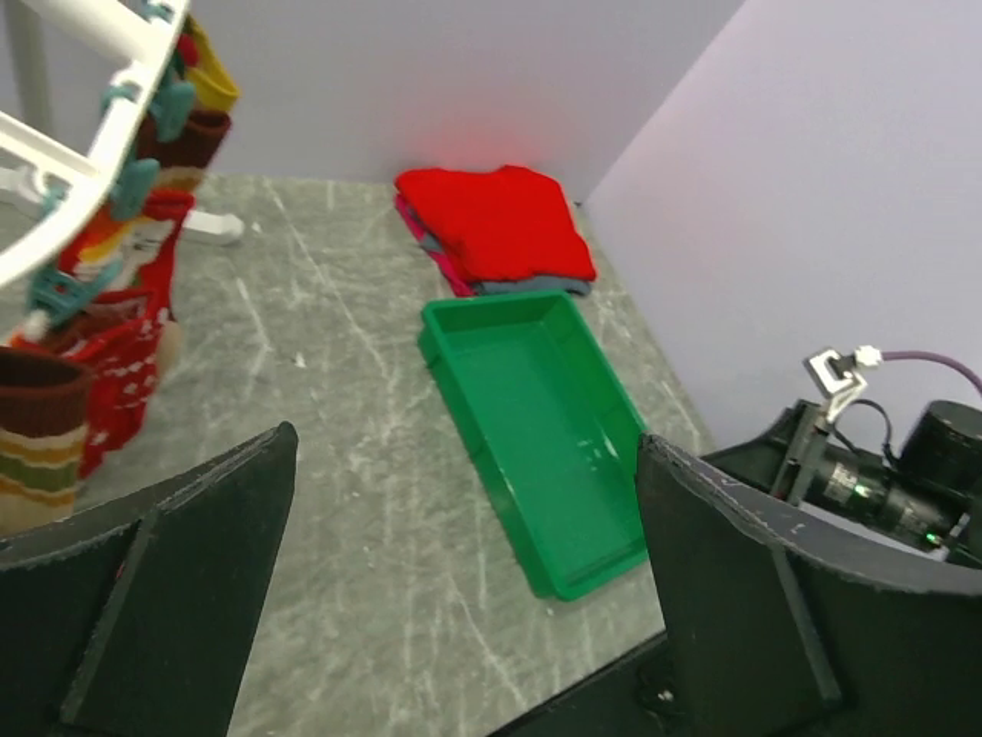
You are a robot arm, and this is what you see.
left or right: the ribbed knit sock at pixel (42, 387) position relative to gripper in the image?
Left.
Is your hand currently to the right of the teal clip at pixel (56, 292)?
Yes.
